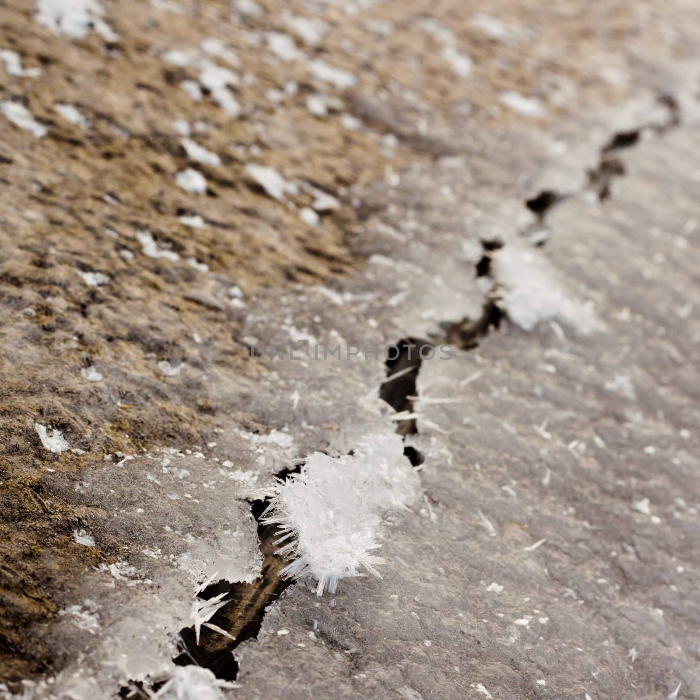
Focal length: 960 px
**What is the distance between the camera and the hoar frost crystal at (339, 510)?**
12.6 in.

